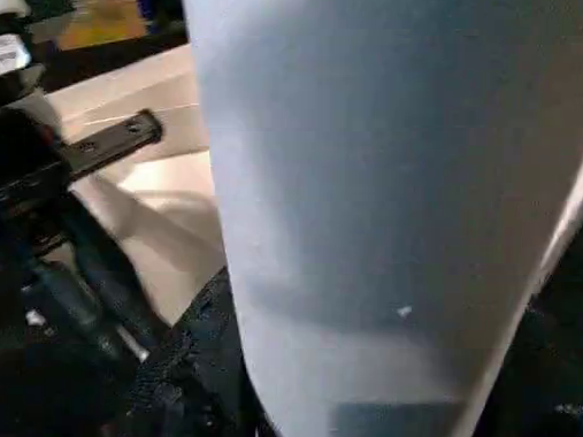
How far into the scene is the point at x=412, y=191, counting from the camera? (Unit: centimetres) Number only.
Answer:
4.6
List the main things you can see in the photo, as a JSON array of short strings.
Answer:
["large pale grey-blue object", "black device with a protruding bar", "cream-coloured surface", "dark crinkled material"]
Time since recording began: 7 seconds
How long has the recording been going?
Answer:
7 seconds
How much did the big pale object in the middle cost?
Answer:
The photo doesn't show what it cost, so I can't tell.
I need to know if pixel x=290, y=289 is closer than 3 cm to the camera. Return a boolean.
Answer:
False
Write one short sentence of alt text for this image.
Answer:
A blurry close-up of a large, smooth, pale object with black equipment to its left.
I need the actual distance from the point at x=412, y=191 to pixel x=311, y=426, not the on-screen one. (Unit: centimetres) Number only.
Answer:
4.0
